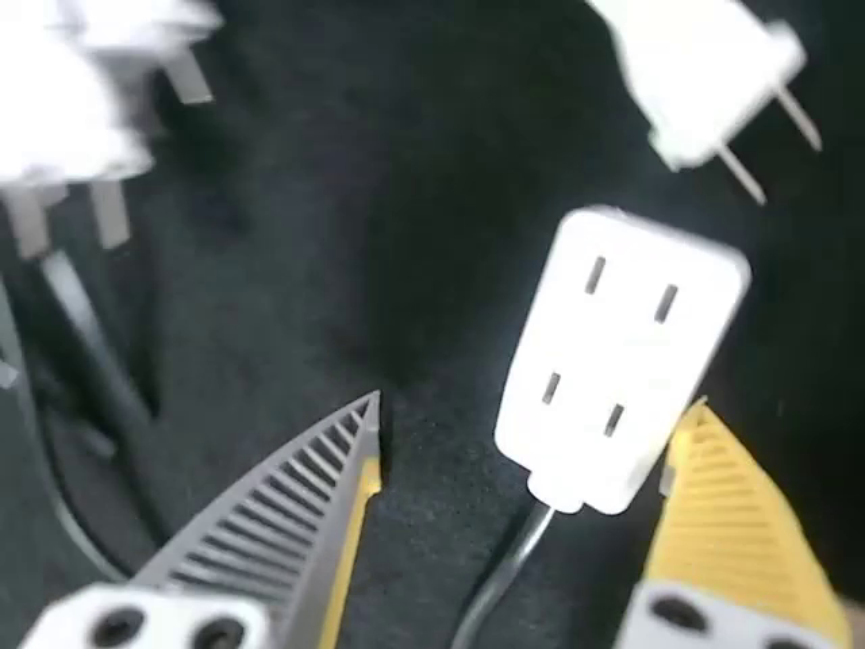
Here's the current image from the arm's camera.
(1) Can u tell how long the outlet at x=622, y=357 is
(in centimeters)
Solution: Probably 6 centimeters.
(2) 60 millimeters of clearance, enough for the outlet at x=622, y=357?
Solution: Yes
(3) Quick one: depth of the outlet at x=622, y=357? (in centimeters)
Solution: 12 centimeters.
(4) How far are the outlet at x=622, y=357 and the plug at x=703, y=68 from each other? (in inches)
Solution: 2 inches or so.
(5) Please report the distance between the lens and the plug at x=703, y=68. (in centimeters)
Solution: Depth: 11 centimeters.
